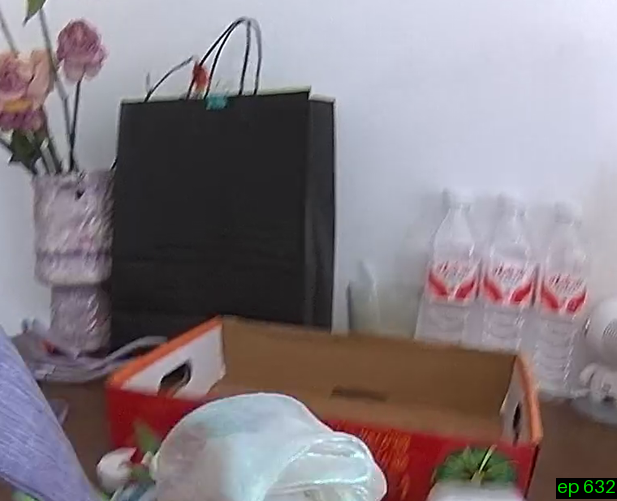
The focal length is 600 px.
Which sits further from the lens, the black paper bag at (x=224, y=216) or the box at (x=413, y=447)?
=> The black paper bag, it's more distant.
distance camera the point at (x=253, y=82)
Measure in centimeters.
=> 75.4 centimetres, roughly.
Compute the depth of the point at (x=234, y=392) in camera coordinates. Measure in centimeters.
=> Roughly 63.0 centimetres.
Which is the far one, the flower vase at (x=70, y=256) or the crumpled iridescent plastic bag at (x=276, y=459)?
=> the flower vase
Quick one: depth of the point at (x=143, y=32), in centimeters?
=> About 80.1 centimetres.
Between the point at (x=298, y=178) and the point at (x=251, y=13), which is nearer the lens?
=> The point at (x=298, y=178) is nearer.
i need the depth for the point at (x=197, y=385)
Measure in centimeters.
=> About 60.8 centimetres.
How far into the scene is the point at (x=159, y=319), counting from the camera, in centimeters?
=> Around 70.9 centimetres.
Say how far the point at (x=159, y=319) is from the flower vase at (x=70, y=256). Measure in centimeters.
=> Roughly 15.3 centimetres.
